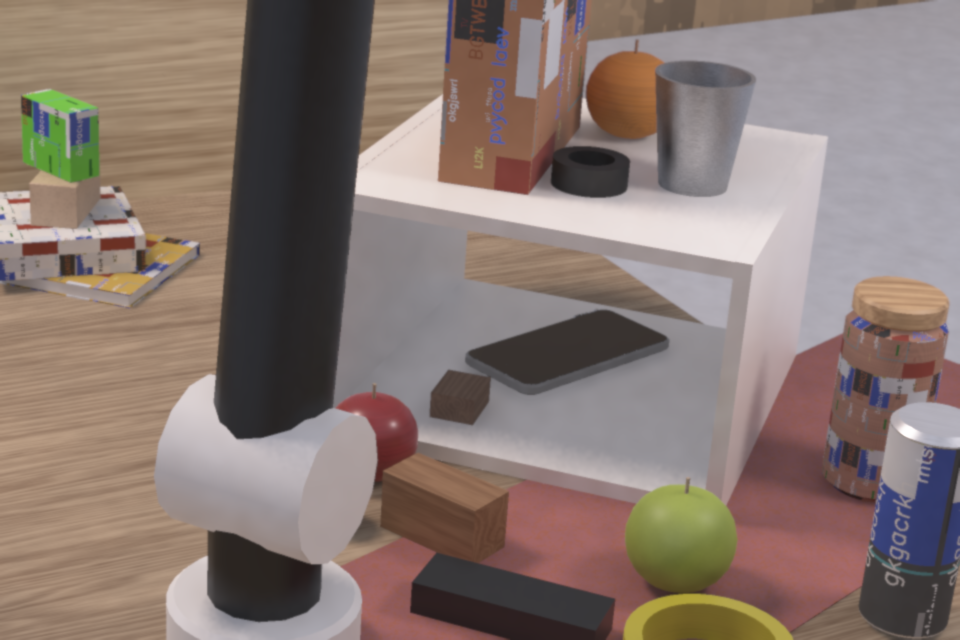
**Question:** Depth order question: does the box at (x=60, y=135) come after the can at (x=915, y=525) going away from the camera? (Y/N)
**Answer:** Y

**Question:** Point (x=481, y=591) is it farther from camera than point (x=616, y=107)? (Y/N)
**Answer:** N

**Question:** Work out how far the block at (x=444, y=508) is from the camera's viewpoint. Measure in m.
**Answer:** 1.13

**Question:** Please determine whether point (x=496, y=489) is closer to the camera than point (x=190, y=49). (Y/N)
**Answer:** Y

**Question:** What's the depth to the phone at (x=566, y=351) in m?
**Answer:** 1.39

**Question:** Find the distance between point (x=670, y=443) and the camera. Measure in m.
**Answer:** 1.28

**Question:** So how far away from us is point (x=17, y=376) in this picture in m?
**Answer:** 1.33

